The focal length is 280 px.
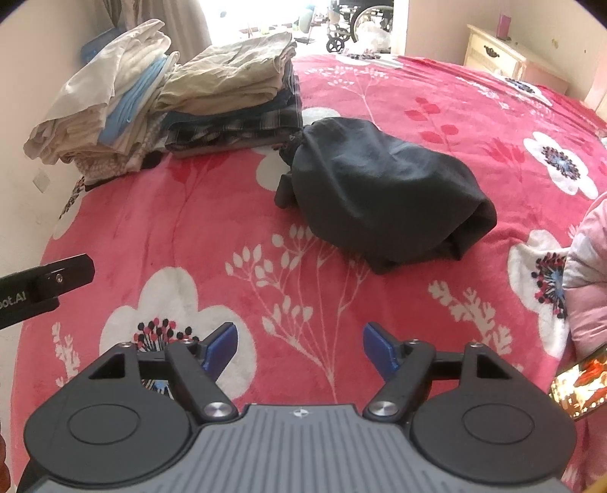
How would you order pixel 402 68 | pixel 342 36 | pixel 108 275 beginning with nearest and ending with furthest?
pixel 108 275
pixel 402 68
pixel 342 36

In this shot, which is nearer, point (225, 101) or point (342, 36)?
point (225, 101)

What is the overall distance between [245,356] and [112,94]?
435 millimetres

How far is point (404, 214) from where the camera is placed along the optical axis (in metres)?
0.262

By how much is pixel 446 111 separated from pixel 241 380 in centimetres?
65.4

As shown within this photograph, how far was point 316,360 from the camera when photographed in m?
0.280

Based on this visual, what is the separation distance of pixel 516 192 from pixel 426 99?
1.039 ft

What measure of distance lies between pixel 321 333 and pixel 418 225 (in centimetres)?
15.0

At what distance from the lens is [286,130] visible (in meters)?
0.438

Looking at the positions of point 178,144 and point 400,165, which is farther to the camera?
point 178,144

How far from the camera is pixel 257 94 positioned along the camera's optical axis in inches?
15.63

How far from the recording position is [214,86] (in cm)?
37.7

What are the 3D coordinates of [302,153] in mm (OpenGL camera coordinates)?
(1, 122, -311)

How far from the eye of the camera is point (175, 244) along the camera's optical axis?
36.9 cm

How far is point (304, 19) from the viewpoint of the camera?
165.2 centimetres

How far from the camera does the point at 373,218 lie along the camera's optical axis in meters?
0.272

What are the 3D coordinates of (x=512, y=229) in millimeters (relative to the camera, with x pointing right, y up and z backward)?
(320, 45, -342)

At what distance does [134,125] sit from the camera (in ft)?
1.359

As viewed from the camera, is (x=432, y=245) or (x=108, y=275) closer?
(x=432, y=245)

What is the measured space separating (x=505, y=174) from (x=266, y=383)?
1.702 feet

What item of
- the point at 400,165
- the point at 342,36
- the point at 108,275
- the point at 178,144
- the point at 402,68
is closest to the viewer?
the point at 400,165

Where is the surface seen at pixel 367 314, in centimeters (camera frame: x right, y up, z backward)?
(7.1, -6.0, -29.8)

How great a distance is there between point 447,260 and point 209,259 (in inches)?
11.96
